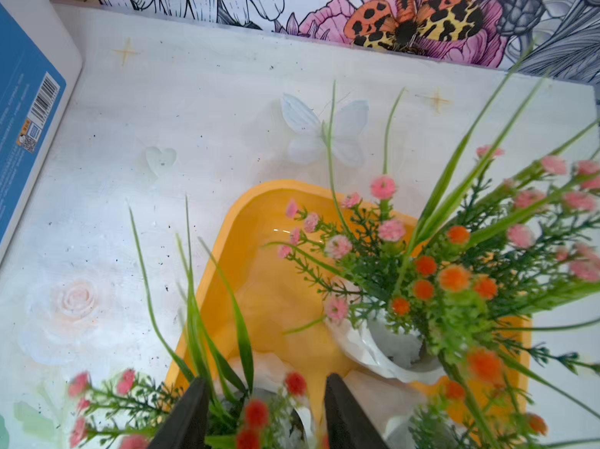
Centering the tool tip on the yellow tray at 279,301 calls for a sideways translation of 0.014 meters to the right.
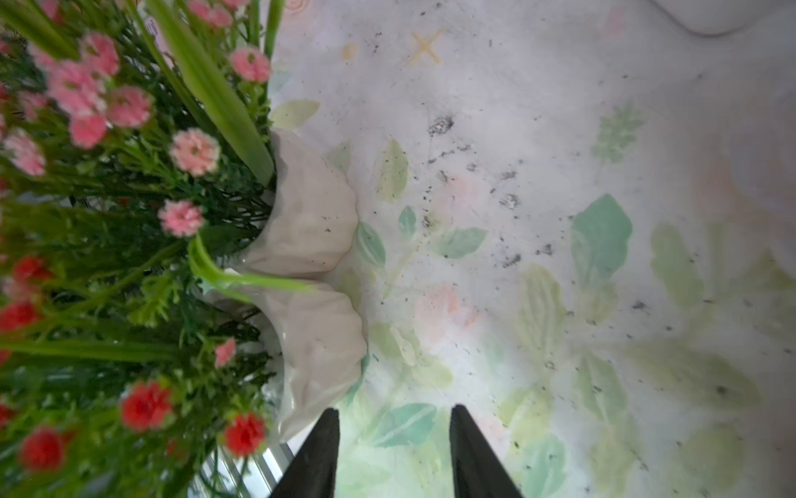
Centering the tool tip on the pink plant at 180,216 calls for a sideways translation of 0.059 meters to the left.
